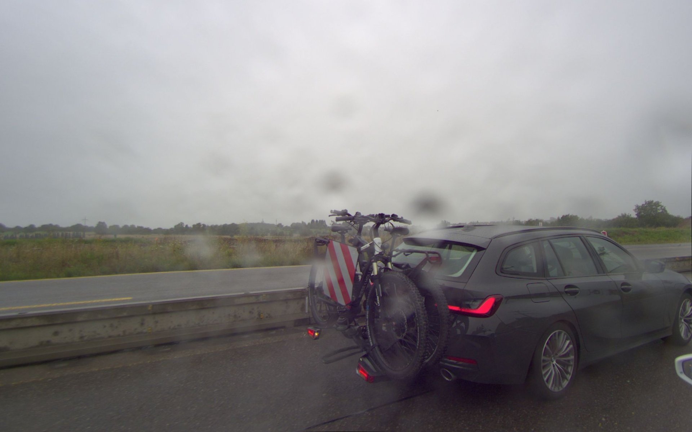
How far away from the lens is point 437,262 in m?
3.43

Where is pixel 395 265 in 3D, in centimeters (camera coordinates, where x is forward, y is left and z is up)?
(264, -35, -34)

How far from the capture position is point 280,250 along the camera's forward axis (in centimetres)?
242

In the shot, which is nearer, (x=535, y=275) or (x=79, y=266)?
(x=535, y=275)

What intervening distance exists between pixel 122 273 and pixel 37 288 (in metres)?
2.20

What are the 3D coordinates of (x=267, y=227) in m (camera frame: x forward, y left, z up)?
(2.36, 0.54, -0.06)

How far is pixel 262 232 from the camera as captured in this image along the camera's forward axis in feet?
8.50

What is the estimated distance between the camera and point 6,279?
842 centimetres

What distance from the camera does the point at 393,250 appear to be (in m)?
2.62

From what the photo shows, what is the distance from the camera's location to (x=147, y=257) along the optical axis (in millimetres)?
12448

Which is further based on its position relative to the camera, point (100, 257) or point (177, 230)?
point (177, 230)

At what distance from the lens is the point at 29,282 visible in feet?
26.5

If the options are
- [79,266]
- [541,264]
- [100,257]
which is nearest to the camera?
[541,264]

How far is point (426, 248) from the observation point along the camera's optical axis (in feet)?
9.11

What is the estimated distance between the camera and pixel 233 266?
11.3 m

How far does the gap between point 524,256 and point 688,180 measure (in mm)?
40844

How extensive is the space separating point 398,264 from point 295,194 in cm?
88

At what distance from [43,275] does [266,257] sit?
9888 millimetres

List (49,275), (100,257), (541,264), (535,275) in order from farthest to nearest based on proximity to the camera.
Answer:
(100,257) > (49,275) > (535,275) > (541,264)

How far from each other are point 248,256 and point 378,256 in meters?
0.98

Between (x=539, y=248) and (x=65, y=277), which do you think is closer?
(x=539, y=248)

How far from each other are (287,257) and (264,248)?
0.71 feet

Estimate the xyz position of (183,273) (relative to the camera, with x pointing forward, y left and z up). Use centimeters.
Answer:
(964, 450, -143)
